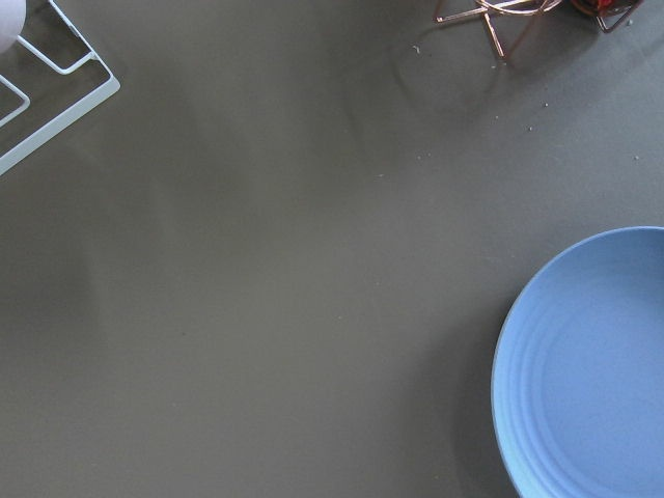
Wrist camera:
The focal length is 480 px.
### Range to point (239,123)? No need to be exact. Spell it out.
thirty-six centimetres

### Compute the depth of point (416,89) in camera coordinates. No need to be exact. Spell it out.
thirty-seven centimetres

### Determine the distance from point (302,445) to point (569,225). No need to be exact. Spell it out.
twenty-five centimetres

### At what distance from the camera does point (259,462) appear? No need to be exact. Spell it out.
thirty-two centimetres

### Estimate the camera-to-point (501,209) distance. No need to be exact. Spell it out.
thirty-six centimetres

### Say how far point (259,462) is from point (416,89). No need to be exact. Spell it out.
twenty-nine centimetres

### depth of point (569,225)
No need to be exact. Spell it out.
thirty-six centimetres

